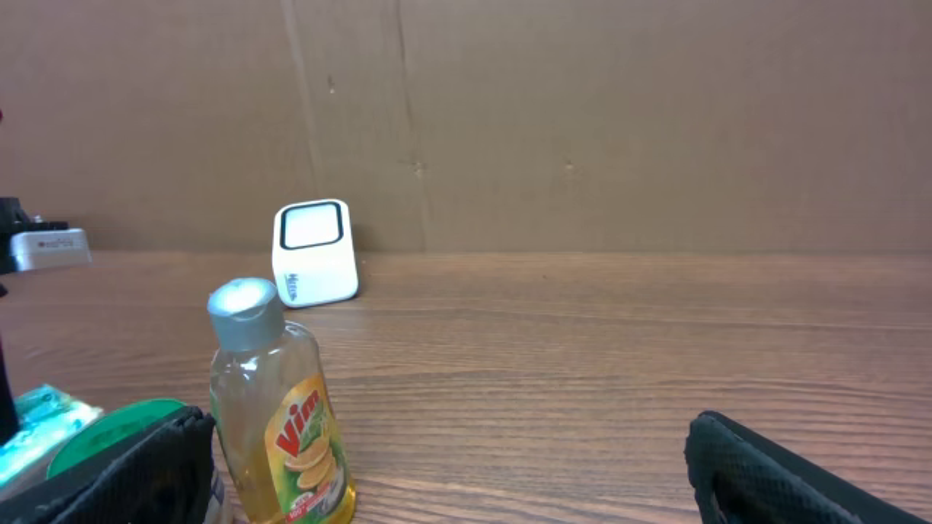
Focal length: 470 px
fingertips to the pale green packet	315 millimeters
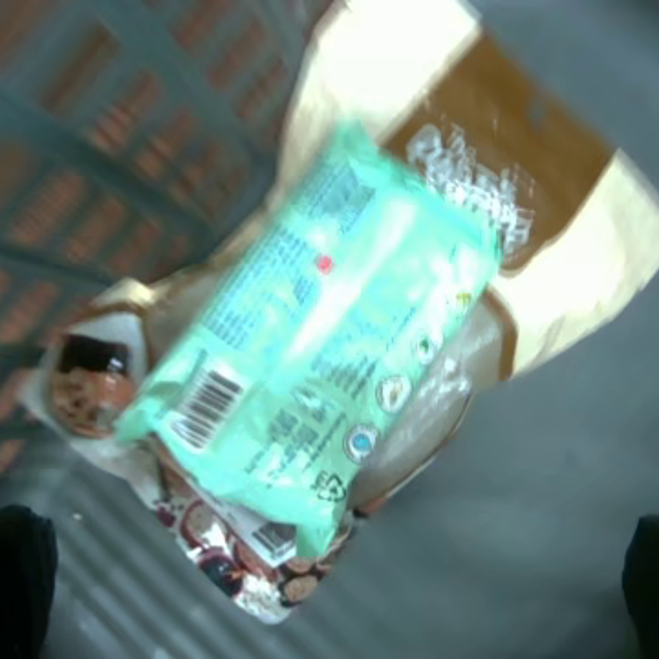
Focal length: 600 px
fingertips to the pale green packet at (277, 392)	95 millimeters
